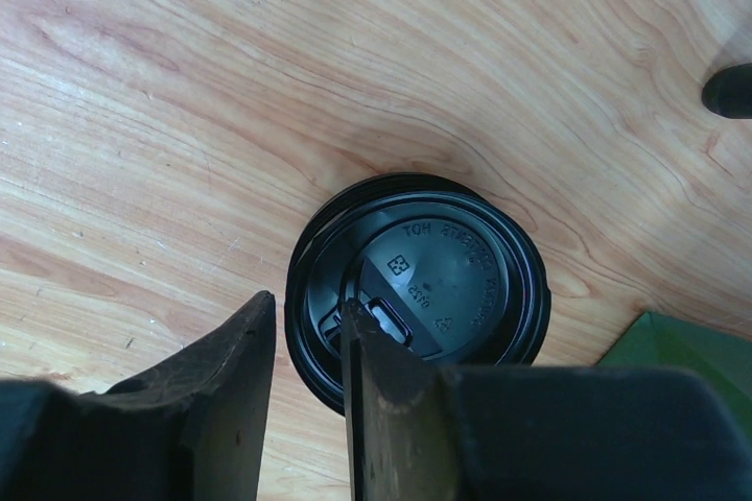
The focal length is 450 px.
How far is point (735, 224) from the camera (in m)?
0.207
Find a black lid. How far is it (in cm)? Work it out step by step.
Pixel: (410, 247)
Endpoints: (286, 314), (534, 248)
Size in pixels = √((534 - 286)² + (314 - 248)²) = 257 px
True size ≈ 9.0 cm
Depth = focal length × true size / size in pixels = 450 × 9.0 / 257 = 15.8 cm
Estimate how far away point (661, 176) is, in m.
0.191
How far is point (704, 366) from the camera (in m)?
0.194
